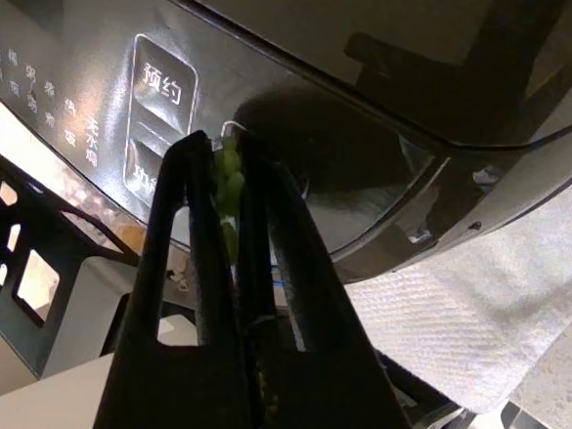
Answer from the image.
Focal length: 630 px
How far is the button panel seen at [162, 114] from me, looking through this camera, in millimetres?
138mm.

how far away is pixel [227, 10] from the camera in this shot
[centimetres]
That's 11.3cm.

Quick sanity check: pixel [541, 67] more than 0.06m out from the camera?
Yes

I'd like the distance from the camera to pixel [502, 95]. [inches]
Estimated at 3.7in.

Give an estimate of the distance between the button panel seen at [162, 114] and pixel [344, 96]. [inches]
It's about 1.9in.

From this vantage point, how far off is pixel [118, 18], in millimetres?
It's 132mm away.

